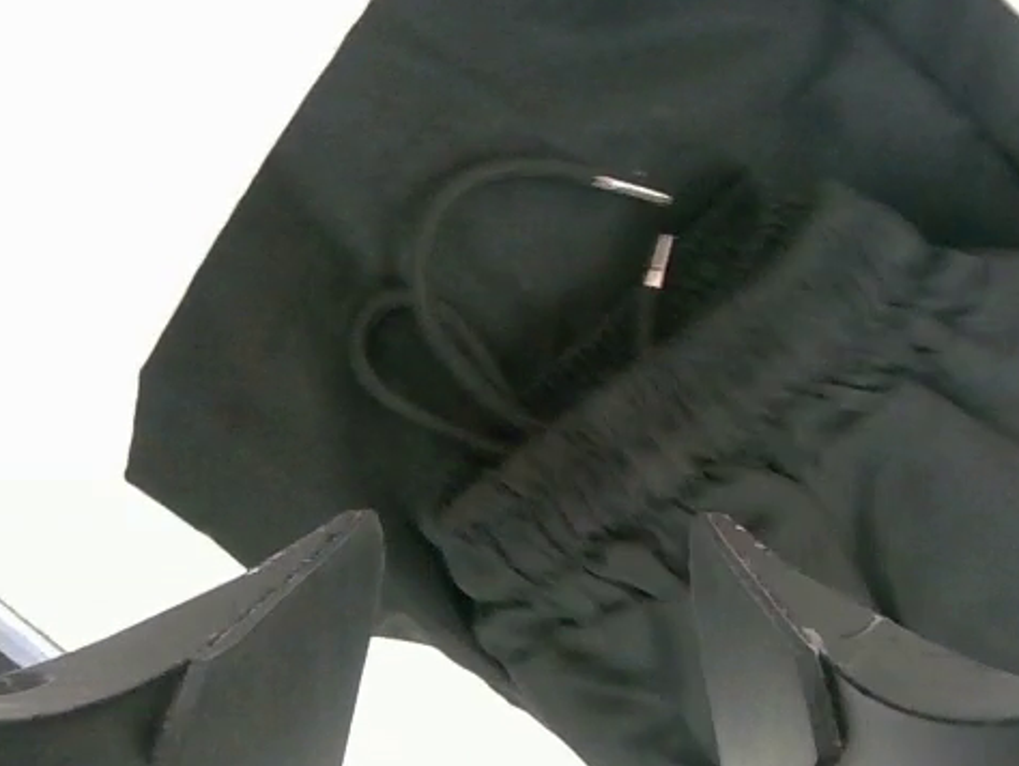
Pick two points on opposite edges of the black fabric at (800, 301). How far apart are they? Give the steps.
True size ≈ 22.0 cm
Edges: (534, 713), (996, 0)
Apparent size = √((996 − 534)² + (713 − 0)²) = 850 px
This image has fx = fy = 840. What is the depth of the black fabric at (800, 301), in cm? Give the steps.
Depth = focal length × true size / apparent size = 840 × 22.0 / 850 = 21.7 cm
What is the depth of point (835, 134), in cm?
21.6
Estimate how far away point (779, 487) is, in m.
0.22
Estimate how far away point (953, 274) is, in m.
0.21
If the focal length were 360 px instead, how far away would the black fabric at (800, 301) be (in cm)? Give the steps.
Depth = focal length × true size / apparent size = 360 × 22.0 / 850 = 9.3 cm
